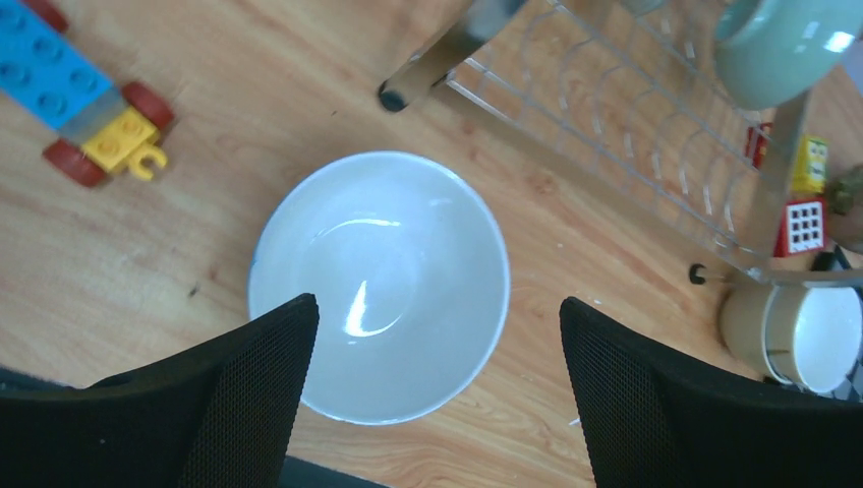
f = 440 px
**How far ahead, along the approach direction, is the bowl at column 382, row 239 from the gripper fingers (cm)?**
Close to 12.3 cm.

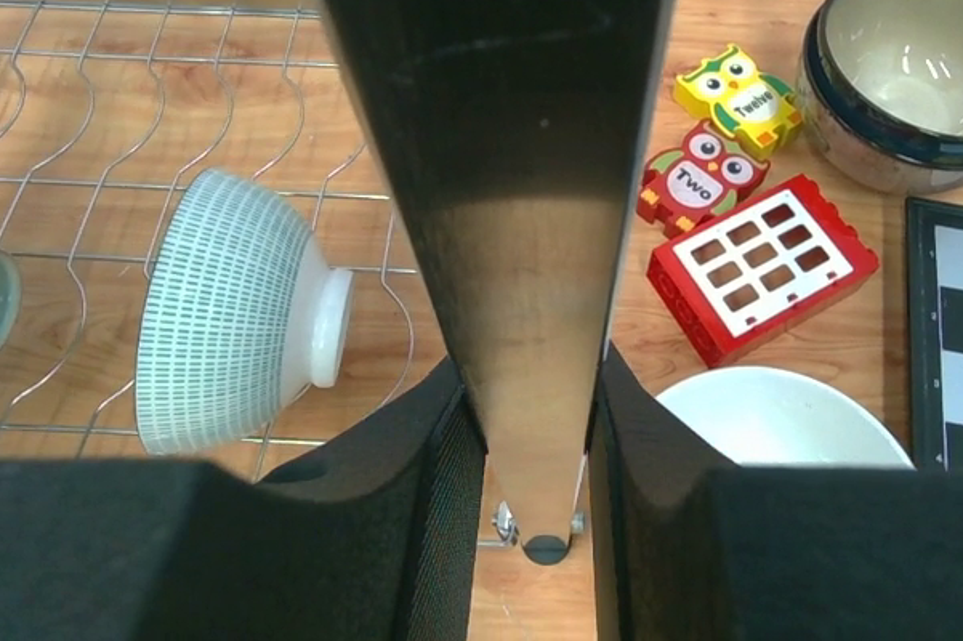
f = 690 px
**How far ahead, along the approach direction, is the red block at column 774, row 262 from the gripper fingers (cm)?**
Close to 13.8 cm.

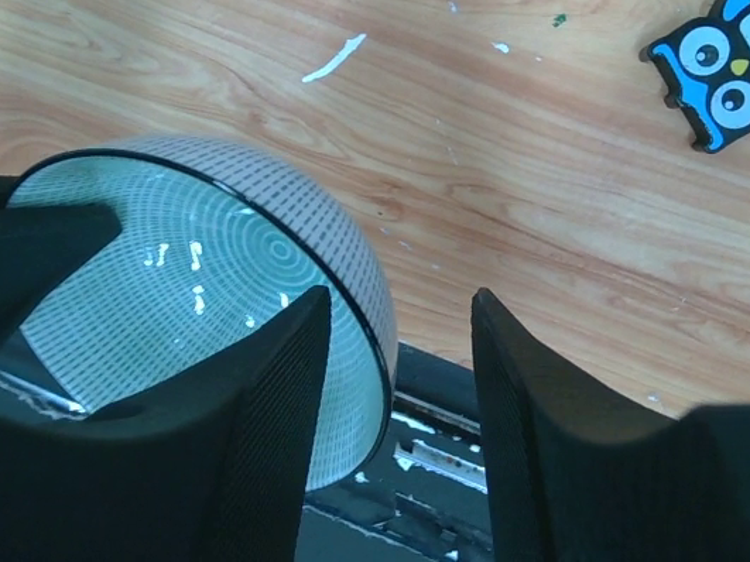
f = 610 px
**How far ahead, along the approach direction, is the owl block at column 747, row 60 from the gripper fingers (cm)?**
Close to 10.5 cm.

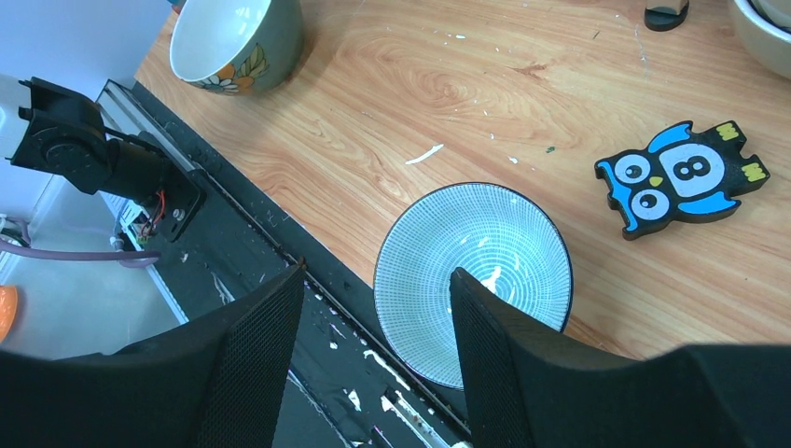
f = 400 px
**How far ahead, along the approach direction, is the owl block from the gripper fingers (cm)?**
Close to 7.5 cm.

